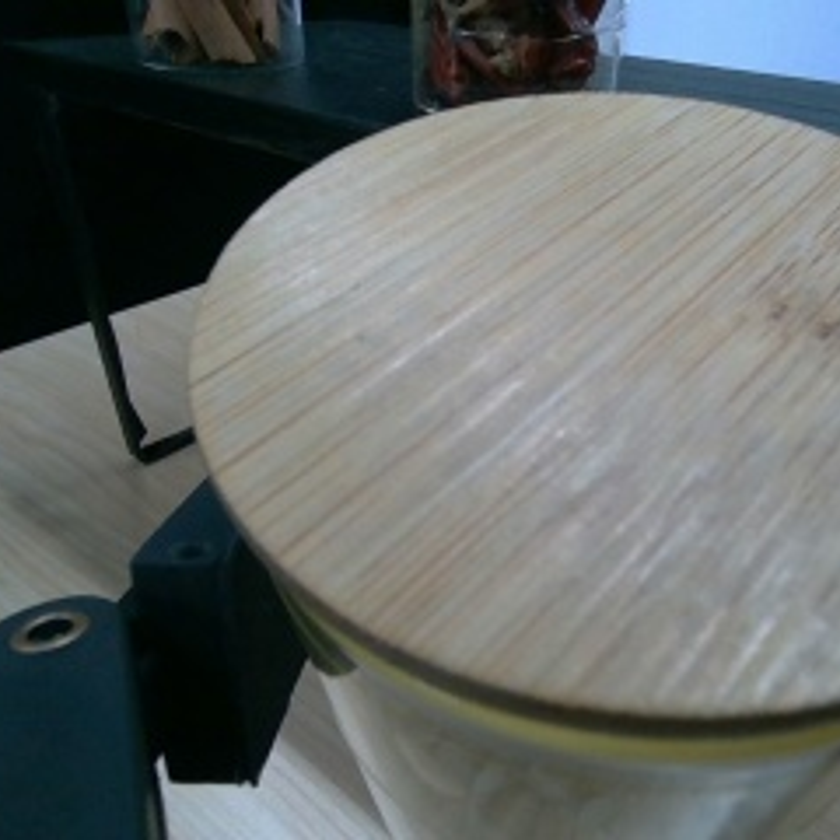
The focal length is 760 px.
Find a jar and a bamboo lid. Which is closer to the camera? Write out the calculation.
Jar: pixel (498, 47), depth ≈ 20.8 cm
Bamboo lid: pixel (649, 400), depth ≈ 4.6 cm
Depths: 4.6 < 20.8
Closer to the camera: bamboo lid
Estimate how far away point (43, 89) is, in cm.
31.8
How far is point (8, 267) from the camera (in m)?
1.183
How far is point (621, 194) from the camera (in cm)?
6.1
